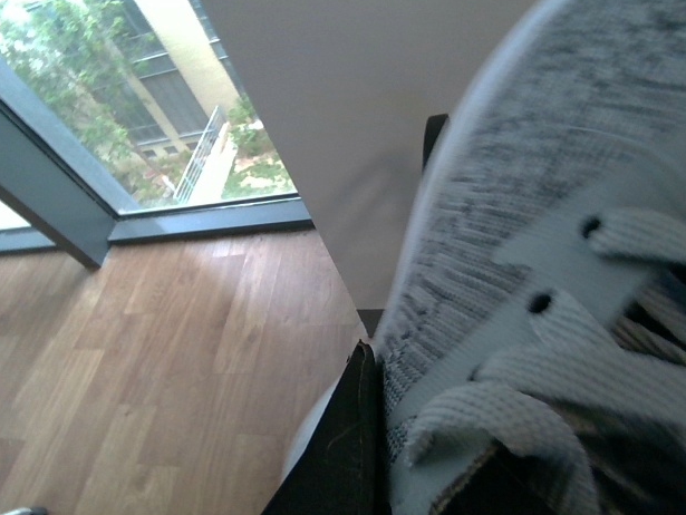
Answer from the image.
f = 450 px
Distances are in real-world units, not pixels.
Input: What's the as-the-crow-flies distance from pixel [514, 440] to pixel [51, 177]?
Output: I'd say 140.3 cm.
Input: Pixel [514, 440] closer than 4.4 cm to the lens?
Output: no
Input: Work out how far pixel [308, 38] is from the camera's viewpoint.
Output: 47.5 cm.
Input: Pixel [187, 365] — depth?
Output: 106.4 cm or so.
